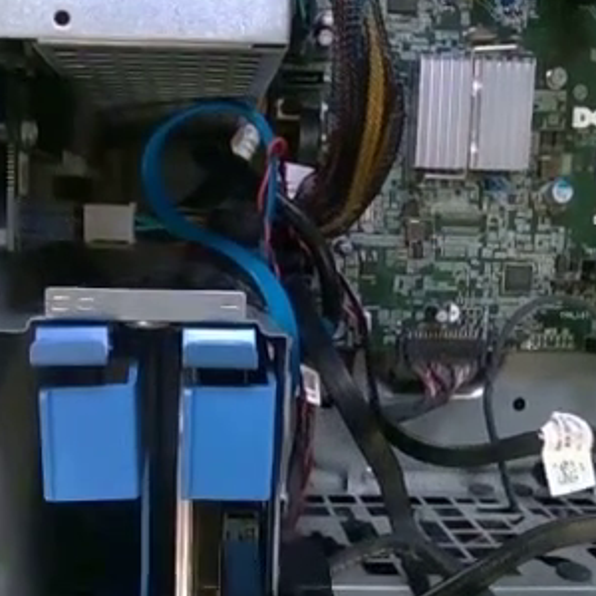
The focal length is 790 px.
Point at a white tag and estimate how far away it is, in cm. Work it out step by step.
Pixel: (569, 438)
Endpoints: (565, 413), (569, 493)
Apparent span = sqrt((569 - 565)^2 + (493 - 413)^2) = 80 px
Physical span ≈ 3.3 cm
Depth = focal length * physical span / apparent span = 790 * 3.3 / 80 = 32.6 cm
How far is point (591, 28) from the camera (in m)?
0.30
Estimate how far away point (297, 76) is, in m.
0.29
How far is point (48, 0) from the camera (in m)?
0.15
